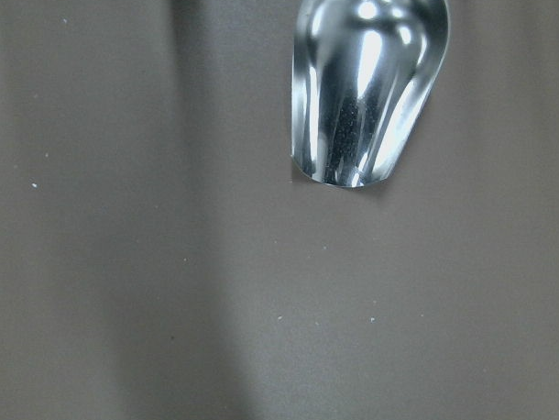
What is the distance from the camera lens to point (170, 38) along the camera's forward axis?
0.982 ft

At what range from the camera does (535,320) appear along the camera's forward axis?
0.315 m

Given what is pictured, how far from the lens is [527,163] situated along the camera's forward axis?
30.8 centimetres

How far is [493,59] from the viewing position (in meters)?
0.304

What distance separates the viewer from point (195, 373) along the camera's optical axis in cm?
31.2

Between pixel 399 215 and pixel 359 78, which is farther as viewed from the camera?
pixel 399 215

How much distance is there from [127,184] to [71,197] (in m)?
0.041

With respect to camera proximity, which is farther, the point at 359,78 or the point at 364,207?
the point at 364,207

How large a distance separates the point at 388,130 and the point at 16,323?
298 mm

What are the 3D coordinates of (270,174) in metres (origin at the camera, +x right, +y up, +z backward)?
(-0.006, 0.026, -0.306)

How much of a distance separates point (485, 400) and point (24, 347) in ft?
1.122

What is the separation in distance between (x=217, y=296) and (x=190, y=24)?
0.196 m

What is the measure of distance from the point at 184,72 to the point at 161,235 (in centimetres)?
11.7

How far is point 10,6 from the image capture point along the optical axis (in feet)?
0.971

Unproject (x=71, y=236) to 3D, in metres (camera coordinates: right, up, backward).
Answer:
(-0.149, -0.019, -0.305)

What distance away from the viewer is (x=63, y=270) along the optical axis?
0.306 m

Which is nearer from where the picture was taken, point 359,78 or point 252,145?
point 359,78

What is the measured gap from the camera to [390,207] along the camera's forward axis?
1.012 feet

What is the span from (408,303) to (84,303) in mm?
236

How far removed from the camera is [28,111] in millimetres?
300

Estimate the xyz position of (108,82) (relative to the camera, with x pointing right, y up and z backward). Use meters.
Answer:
(-0.121, 0.090, -0.300)
